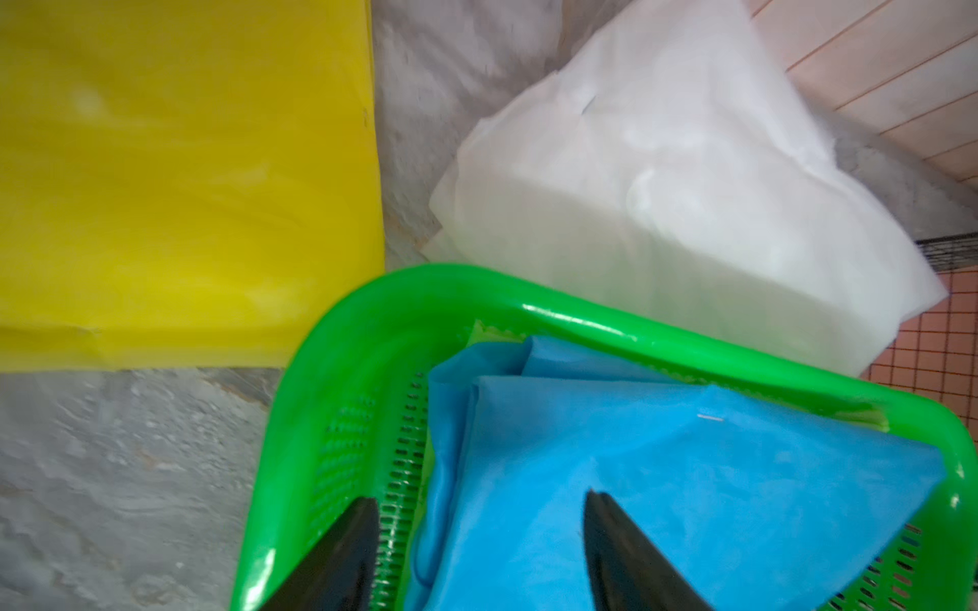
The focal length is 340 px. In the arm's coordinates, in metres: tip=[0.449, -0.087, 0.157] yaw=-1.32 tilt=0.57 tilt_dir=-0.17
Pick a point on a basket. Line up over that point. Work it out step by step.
Basket: pixel (368, 448)
Going straight down, the gripper lands at: (466, 472)
Gap right in the image ≈ -0.038 m
Gap up in the image ≈ -0.022 m (measured parallel to the ground, though from here the point appears above the landing spot)
Image right, in the arm's axes = (cos(yaw), sin(yaw)) = (cos(-1.32), sin(-1.32)) = (0.248, -0.969)
Image up, in the arm's axes = (-sin(yaw), cos(yaw)) = (0.969, 0.248)
Move = gap right × image right + gap up × image up = -0.038 × (0.248, -0.969) + (-0.022) × (0.969, 0.248) = (-0.031, 0.031) m
Target = tip + move = (0.449, -0.087) + (-0.031, 0.031) = (0.418, -0.056) m
Distance to move = √((-0.031)² + 0.031²) = 0.044 m
Lined up already (within 0.02 m)? 0.044 ≥ 0.02, so no
